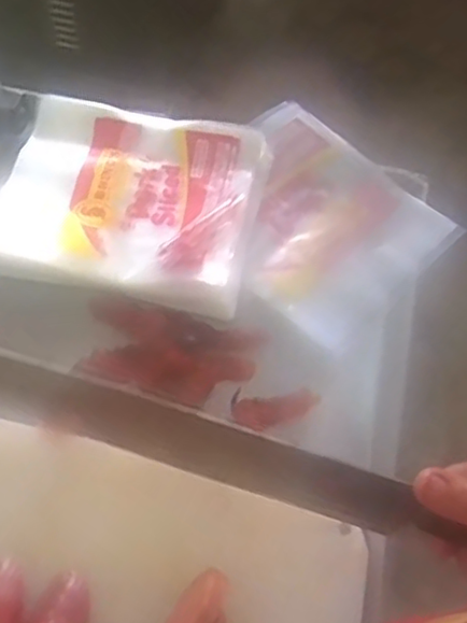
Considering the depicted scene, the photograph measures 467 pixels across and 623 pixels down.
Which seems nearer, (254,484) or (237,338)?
(254,484)

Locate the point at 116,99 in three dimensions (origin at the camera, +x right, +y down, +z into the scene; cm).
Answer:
(-27.8, -50.3, 169.6)

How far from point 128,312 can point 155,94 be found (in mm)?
1269

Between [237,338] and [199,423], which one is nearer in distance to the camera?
[199,423]

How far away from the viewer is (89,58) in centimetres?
157.7

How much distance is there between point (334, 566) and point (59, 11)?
137.6cm

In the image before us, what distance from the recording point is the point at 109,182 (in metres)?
0.55

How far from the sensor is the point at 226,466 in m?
0.34

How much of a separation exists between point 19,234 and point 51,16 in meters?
1.16

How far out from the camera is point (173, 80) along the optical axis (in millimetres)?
1628

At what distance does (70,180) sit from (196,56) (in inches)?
44.41

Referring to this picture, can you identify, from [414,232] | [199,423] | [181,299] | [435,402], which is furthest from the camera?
[435,402]

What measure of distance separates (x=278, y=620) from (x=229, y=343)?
18.9cm

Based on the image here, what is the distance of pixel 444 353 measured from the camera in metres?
1.54

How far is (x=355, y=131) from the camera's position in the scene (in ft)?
8.19

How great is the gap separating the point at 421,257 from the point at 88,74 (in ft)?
4.17

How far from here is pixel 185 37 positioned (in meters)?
1.55

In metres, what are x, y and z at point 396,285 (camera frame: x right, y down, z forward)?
(0.125, -0.020, 0.549)

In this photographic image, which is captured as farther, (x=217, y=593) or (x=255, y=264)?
(x=255, y=264)

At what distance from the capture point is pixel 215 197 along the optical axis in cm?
54.2

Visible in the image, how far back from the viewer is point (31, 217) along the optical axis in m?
0.52

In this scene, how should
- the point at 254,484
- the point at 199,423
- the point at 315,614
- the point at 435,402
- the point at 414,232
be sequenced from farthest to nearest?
the point at 435,402 → the point at 414,232 → the point at 315,614 → the point at 254,484 → the point at 199,423

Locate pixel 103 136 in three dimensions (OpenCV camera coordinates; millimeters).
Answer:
(-103, -139, 564)
